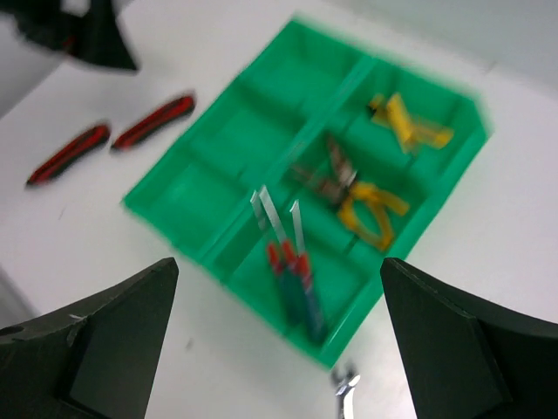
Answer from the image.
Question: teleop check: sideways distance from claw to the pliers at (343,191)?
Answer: 3.0 in to the right

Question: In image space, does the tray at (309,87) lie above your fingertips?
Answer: yes

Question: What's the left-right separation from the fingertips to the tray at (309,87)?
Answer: 1.8 in to the right

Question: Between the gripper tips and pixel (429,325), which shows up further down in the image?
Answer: pixel (429,325)

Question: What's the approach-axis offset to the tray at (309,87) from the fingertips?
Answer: about 16.6 in

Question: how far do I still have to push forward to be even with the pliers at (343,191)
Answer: about 8.1 in

